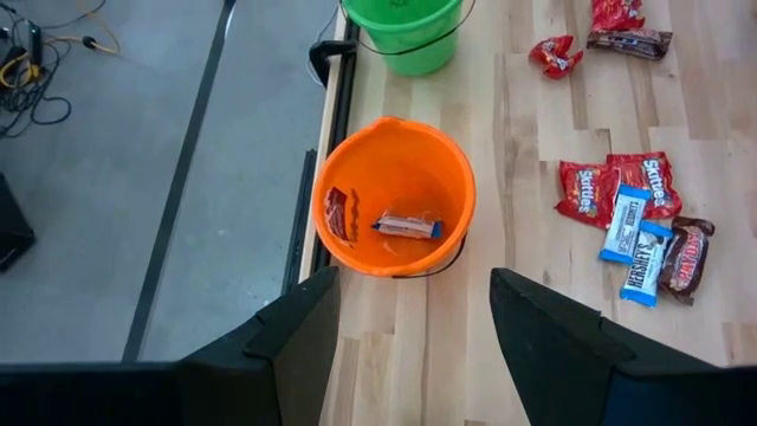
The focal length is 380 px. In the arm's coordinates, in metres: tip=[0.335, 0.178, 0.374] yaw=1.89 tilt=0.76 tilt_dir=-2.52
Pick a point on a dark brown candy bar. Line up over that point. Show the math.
Dark brown candy bar: pixel (681, 271)
Spot straight below the gripper: (478, 344)
Gap right in the picture ≈ 0.221 m
Gap up in the picture ≈ 0.070 m
Picture right, in the arm's axes = (cos(yaw), sin(yaw)) = (cos(1.89), sin(1.89)) = (-0.314, 0.949)
Picture up, in the arm's axes = (-sin(yaw), cos(yaw)) = (-0.949, -0.314)
Move = gap right * picture right + gap up * picture up = 0.221 * (-0.314, 0.949) + 0.070 * (-0.949, -0.314) = (-0.136, 0.188) m
New position = tip + move = (0.335, 0.178) + (-0.136, 0.188) = (0.199, 0.366) m
Distance to move = sqrt((-0.136)^2 + 0.188^2) = 0.232 m
Lined up to begin with (within 0.02 m)? 0.232 >= 0.02, so no
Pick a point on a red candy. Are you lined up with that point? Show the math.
Red candy: pixel (589, 181)
Spot straight below the gripper: (478, 344)
Gap right in the picture ≈ 0.150 m
Gap up in the picture ≈ 0.185 m
Picture right, in the arm's axes = (cos(yaw), sin(yaw)) = (cos(1.89), sin(1.89)) = (-0.314, 0.949)
Picture up, in the arm's axes = (-sin(yaw), cos(yaw)) = (-0.949, -0.314)
Move = gap right * picture right + gap up * picture up = 0.150 * (-0.314, 0.949) + 0.185 * (-0.949, -0.314) = (-0.223, 0.084) m
New position = tip + move = (0.335, 0.178) + (-0.223, 0.084) = (0.112, 0.262) m
Distance to move = sqrt((-0.223)^2 + 0.084^2) = 0.238 m
Lined up (within 0.02 m)? 0.238 >= 0.02, so no
